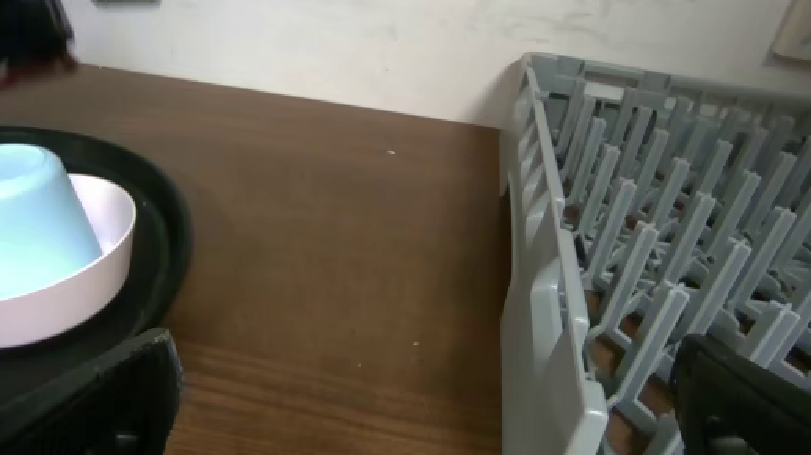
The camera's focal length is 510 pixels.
Which word, right or left, makes 'the cup is not to the ___ of the gripper' true from the camera's view?
1) right 2) left

1) right

If the gripper must move away from the cup, should it shift right or left in this view?
1) right 2) left

1) right

